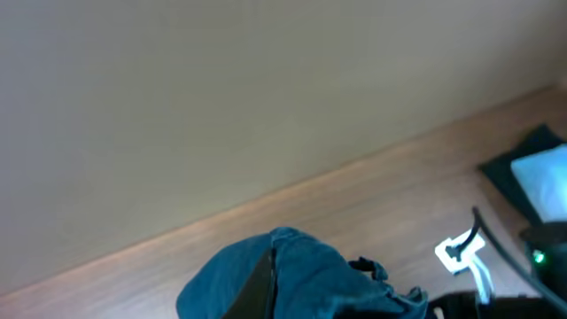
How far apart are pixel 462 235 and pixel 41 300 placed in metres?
0.777

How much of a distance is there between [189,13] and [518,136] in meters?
0.698

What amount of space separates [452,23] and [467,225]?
345 mm

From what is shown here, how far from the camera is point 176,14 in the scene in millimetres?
292

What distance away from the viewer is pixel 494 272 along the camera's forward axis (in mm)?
463

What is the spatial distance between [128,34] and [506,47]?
0.621 metres

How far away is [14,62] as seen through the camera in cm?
27.5

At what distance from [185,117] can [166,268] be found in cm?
31.1

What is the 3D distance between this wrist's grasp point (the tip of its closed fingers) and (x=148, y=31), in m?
0.294

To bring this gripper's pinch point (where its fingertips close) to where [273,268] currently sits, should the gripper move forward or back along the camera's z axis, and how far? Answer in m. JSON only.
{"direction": "back", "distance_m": 0.018}

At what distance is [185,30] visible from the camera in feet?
1.006

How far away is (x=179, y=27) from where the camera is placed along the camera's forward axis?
30.2 centimetres

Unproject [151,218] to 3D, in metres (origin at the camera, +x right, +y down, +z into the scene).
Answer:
(-0.244, 0.108, 0.530)

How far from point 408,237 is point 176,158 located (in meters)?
0.422

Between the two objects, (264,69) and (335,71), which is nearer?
(264,69)

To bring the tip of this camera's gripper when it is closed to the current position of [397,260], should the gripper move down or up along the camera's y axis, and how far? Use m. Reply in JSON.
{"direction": "down", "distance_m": 0.140}

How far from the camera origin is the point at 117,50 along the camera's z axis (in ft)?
0.978

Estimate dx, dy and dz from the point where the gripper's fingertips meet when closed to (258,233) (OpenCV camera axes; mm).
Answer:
(-49, 109, 462)

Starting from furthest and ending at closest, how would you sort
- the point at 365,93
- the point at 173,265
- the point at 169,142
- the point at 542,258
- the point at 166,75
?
the point at 173,265 > the point at 365,93 > the point at 169,142 > the point at 166,75 > the point at 542,258

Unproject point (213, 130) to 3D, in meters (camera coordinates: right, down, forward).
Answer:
(-0.104, -0.044, 0.427)

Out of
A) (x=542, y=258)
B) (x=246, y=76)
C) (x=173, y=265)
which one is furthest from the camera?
(x=173, y=265)

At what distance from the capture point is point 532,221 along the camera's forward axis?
1.646 ft

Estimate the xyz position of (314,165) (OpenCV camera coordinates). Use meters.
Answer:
(0.062, 0.011, 0.592)

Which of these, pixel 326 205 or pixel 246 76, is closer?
pixel 246 76

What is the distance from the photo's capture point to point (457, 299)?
1.035ft

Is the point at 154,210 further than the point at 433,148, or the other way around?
the point at 433,148

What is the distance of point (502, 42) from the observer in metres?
0.512
